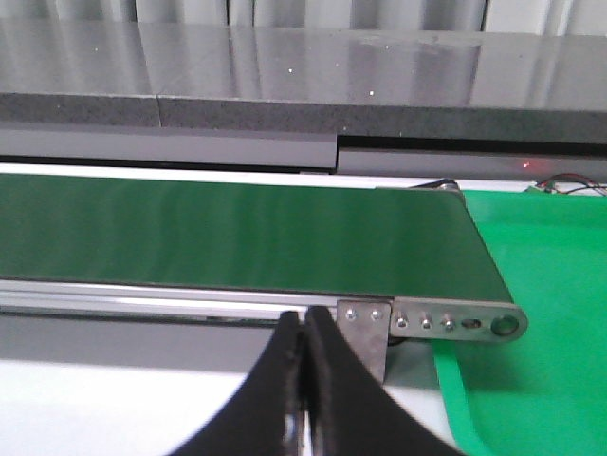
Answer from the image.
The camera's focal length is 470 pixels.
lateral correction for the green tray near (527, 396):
Right.
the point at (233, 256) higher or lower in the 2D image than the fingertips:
Higher.
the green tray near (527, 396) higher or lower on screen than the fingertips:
Lower.
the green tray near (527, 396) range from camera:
30.8 centimeters.
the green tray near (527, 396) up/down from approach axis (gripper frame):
Down 14.7 centimeters.
